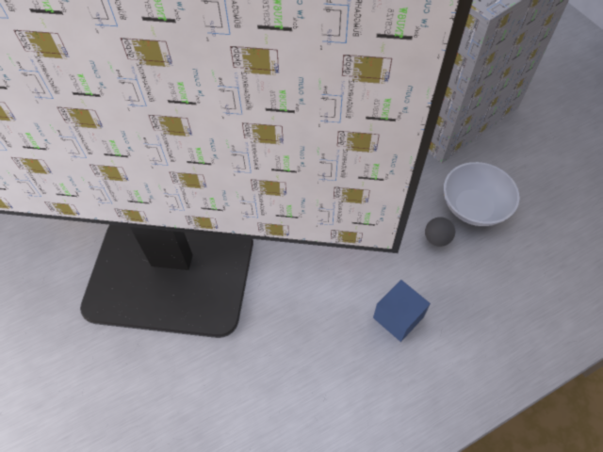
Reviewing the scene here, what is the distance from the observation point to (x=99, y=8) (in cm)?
39.0

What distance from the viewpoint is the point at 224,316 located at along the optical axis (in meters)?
0.74

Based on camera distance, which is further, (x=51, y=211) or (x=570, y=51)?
(x=570, y=51)

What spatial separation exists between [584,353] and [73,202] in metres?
0.67

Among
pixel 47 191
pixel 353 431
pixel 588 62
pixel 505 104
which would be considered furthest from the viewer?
pixel 588 62

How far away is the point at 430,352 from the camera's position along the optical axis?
722 mm

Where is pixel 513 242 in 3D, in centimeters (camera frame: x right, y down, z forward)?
(31.2, 2.4, 80.6)

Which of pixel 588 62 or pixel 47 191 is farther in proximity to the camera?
pixel 588 62

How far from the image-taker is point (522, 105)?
0.94 m

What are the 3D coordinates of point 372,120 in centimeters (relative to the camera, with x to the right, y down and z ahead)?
(5.9, -8.8, 45.4)

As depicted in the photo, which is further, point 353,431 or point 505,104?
point 505,104

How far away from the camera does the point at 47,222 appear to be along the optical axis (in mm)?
832

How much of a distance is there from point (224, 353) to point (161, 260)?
0.16 metres

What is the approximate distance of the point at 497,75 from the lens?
77.6cm

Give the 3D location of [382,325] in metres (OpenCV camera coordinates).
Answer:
(0.109, 0.134, 0.738)

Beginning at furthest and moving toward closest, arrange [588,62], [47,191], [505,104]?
[588,62]
[505,104]
[47,191]

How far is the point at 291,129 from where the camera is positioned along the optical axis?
0.48 metres

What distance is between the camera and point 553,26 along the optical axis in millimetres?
787

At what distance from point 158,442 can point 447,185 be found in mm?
530

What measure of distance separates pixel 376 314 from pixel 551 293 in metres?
0.25

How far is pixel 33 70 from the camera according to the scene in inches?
17.77

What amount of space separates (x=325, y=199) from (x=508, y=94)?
45.8 centimetres

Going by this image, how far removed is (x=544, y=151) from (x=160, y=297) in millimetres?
642
